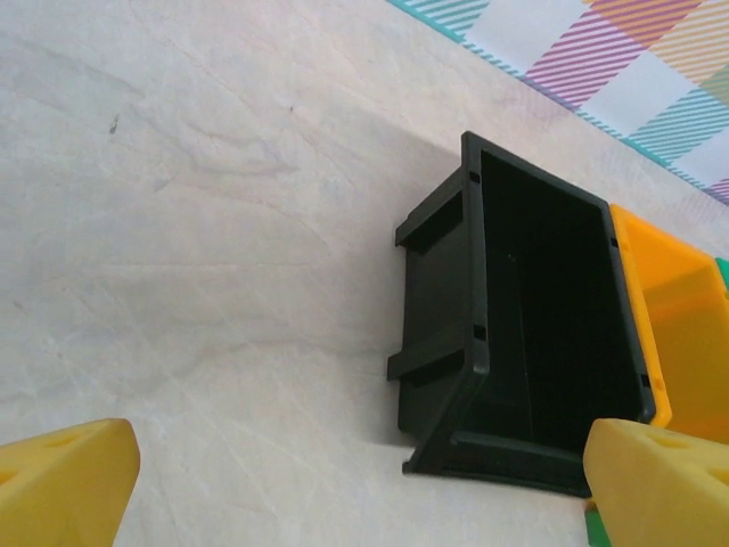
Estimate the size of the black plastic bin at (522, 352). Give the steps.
Actual span ≈ 18.0 cm
Edges: (515, 483), (535, 167)
Span in pixels = √((535 − 515)² + (483 − 167)²) = 317 px
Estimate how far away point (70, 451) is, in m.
0.07
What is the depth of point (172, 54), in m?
0.28
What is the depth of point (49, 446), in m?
0.08
